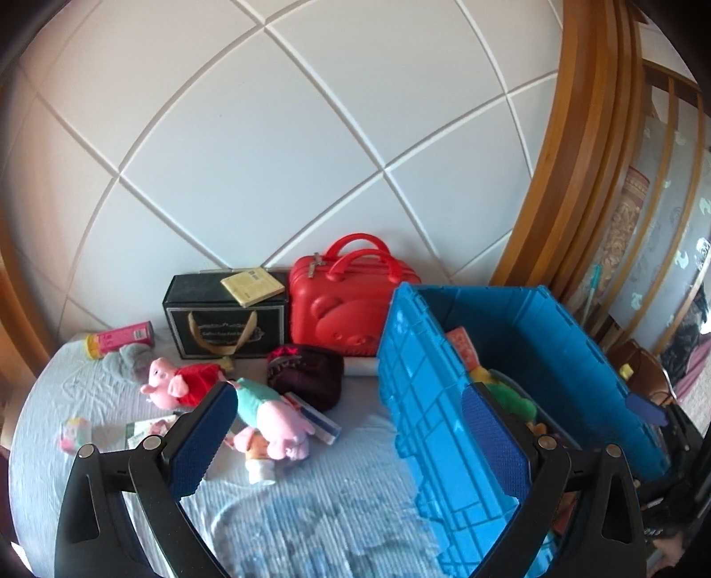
front-most of the surface at (448, 331), the surface at (196, 401): surface at (196, 401)
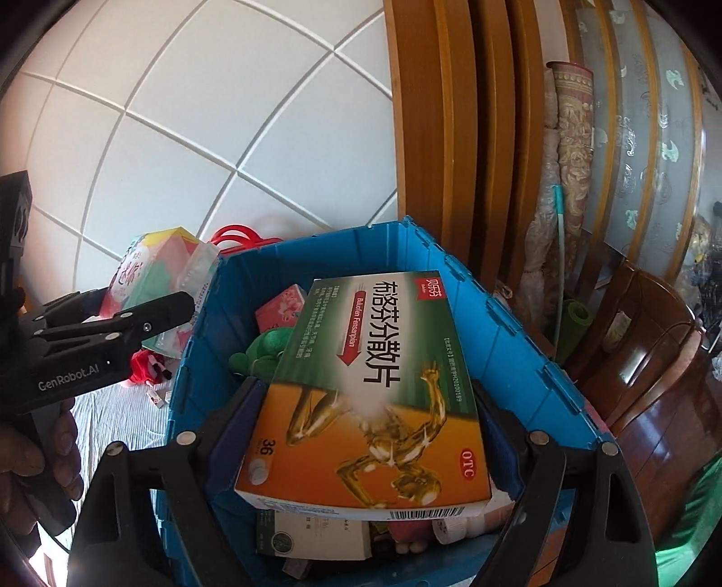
front-most of the surface at (597, 290), the surface at (472, 81): surface at (472, 81)
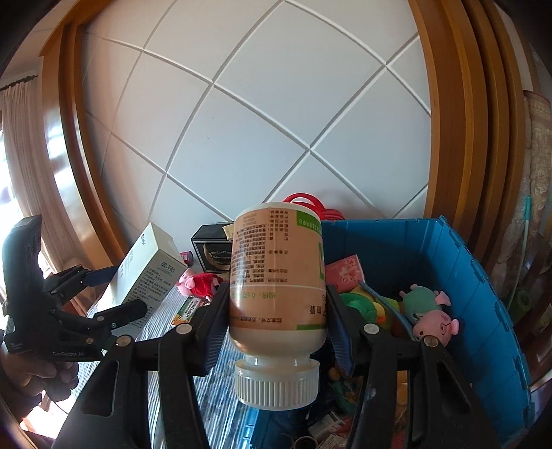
front-most of the surface at (97, 280), the surface at (385, 91): surface at (97, 280)
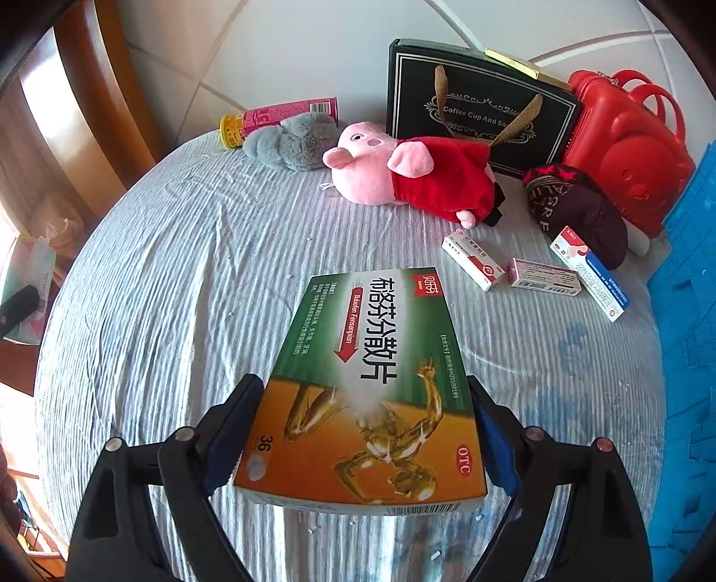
front-most of the surface at (504, 445), the surface at (294, 75): surface at (504, 445)
